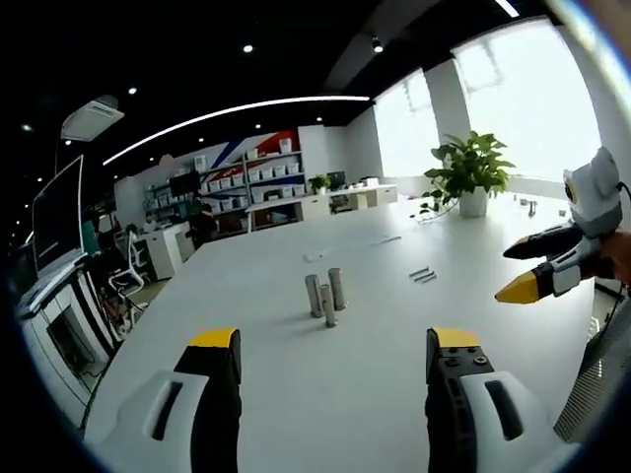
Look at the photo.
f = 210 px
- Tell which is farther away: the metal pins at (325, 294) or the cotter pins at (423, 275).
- The cotter pins.
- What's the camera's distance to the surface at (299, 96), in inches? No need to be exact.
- 154 in.
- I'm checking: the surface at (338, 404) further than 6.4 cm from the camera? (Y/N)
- Y.
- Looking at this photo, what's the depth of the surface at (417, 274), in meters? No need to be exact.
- 0.37 m.
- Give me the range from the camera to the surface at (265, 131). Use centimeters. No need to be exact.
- 512 cm.
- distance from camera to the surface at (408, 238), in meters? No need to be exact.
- 0.58 m.
